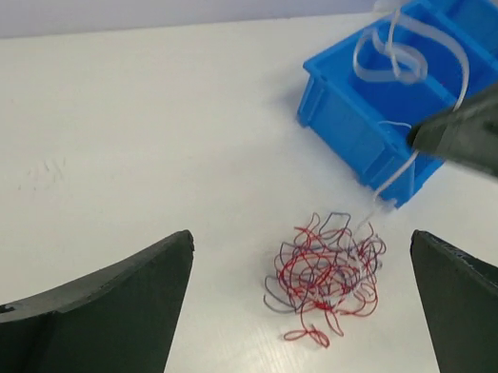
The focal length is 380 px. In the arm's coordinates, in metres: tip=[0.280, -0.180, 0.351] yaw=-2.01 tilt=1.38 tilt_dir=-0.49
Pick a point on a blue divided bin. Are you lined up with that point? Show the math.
Blue divided bin: pixel (344, 107)
Where the gripper would land if it went straight down: (229, 339)
Offset right in the image ~ 0.119 m
Offset up in the image ~ 0.293 m
Image right, in the arm's axes = (cos(yaw), sin(yaw)) = (cos(-2.01), sin(-2.01)) = (-0.425, -0.905)
Image up, in the arm's axes = (-sin(yaw), cos(yaw)) = (0.905, -0.425)
Move = offset right * image right + offset up * image up = 0.119 * (-0.425, -0.905) + 0.293 * (0.905, -0.425) = (0.215, -0.232) m
Target = tip + move = (0.280, -0.180) + (0.215, -0.232) = (0.495, -0.412) m
Length of the move = sqrt(0.215**2 + (-0.232)**2) = 0.316 m
Lined up (within 0.02 m)? 0.316 >= 0.02, so no
